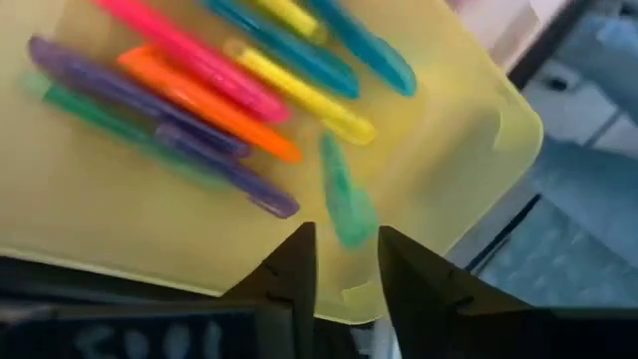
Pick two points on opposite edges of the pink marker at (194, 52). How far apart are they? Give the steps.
Physical size ≈ 1.2 cm
Edge pixels: (185, 67), (201, 44)
Apparent size = √((201 − 185)² + (67 − 44)²) = 28 px
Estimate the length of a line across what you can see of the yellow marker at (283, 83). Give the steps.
Physical size ≈ 8.5 cm
Edge pixels: (224, 45), (372, 140)
Apparent size = √((372 − 224)² + (140 − 45)²) = 176 px
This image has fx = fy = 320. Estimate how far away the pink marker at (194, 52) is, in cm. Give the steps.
Depth = focal length × physical size / apparent size = 320 × 1.2 / 28 = 13.7 cm
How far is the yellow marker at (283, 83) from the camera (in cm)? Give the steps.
Depth = focal length × physical size / apparent size = 320 × 8.5 / 176 = 15.5 cm
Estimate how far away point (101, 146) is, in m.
0.14
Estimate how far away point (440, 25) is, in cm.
16.4
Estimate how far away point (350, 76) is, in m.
0.16
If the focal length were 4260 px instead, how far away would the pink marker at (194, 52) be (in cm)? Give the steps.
Depth = focal length × physical size / apparent size = 4260 × 1.2 / 28 = 182.6 cm
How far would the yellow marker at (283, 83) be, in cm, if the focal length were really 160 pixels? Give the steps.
Depth = focal length × physical size / apparent size = 160 × 8.5 / 176 = 7.7 cm
